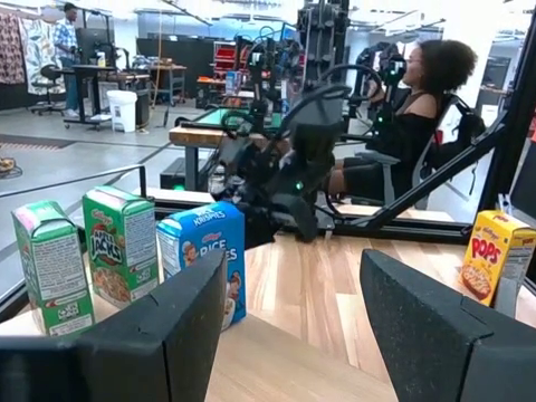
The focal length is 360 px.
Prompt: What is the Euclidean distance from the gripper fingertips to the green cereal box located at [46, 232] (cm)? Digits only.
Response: 27.3

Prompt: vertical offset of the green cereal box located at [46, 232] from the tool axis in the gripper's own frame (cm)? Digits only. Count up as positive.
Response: -7.0

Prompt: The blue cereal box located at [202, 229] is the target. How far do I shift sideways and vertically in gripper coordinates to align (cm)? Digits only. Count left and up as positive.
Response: +7.0, -8.2

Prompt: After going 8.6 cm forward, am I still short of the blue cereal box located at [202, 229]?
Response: Yes.

